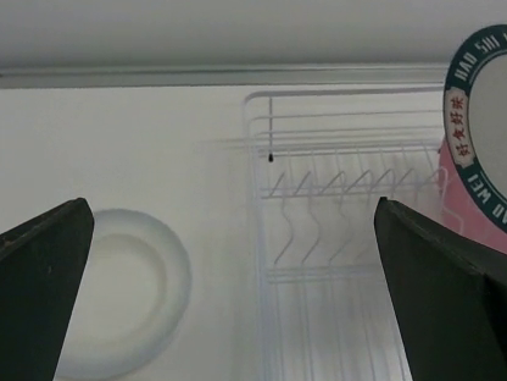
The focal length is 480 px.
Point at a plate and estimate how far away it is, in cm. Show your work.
Position in the image: (135, 283)
Edge pixels: (112, 377), (151, 216)
Size in pixels = √((151 − 112)² + (377 − 216)²) = 166 px
Physical size ≈ 17.6 cm
Distance = focal length × physical size ÷ size in pixels = 480 × 17.6 ÷ 166 = 50.9 cm
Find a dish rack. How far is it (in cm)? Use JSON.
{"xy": [336, 149], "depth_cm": 65.3}
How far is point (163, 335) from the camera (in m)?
0.507
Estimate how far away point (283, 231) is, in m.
0.585
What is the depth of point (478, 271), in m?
0.085
